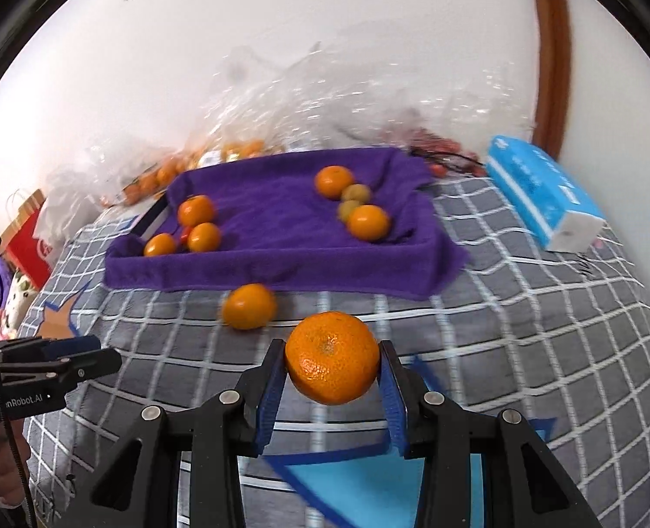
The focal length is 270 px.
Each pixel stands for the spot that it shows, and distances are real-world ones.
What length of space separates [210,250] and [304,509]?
0.226m

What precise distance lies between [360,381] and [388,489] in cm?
7.1

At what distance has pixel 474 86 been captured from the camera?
12.42 inches

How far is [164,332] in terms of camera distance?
0.194 meters

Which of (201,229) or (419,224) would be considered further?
(201,229)

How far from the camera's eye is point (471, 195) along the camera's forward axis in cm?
27.3

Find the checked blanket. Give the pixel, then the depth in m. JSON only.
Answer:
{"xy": [544, 331], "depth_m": 0.143}

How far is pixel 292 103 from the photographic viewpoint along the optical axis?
356 millimetres

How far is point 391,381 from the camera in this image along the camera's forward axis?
0.086 meters

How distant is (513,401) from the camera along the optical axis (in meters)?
0.115

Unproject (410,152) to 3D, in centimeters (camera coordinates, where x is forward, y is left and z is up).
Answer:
(33.6, -11.7, 15.7)

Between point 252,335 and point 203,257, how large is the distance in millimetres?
76

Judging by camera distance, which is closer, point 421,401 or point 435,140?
point 421,401

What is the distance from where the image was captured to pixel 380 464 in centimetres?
10.8

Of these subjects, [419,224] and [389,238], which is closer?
[419,224]

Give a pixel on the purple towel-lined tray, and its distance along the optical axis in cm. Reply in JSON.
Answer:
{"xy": [283, 270], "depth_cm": 19.8}

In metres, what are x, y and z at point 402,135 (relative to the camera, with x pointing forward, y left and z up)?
(0.324, -0.103, 0.177)

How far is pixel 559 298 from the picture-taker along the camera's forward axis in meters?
0.154

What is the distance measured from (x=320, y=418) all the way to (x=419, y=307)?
0.102 m
